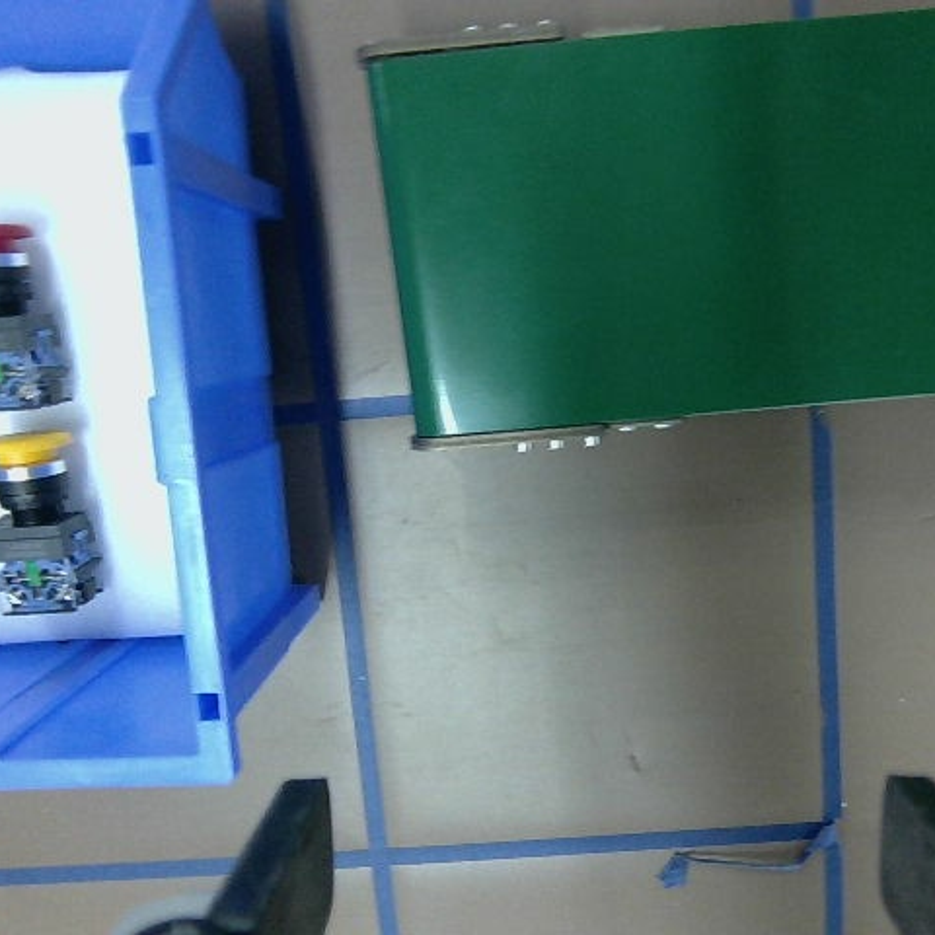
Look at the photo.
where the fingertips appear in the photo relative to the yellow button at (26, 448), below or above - below
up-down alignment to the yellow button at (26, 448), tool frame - up: 4.1 centimeters
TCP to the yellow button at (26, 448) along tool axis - 22.8 centimeters
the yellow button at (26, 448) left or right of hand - left
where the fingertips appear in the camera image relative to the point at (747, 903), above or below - above
